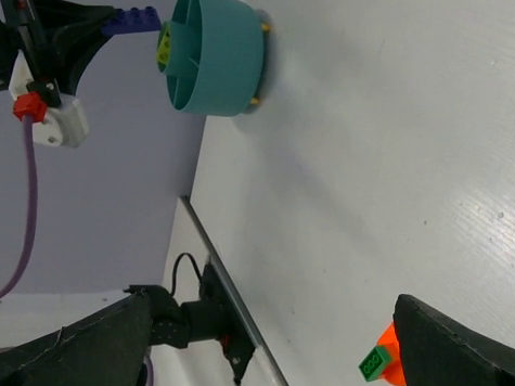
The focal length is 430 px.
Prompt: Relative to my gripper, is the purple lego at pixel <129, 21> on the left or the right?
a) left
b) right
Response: a) left

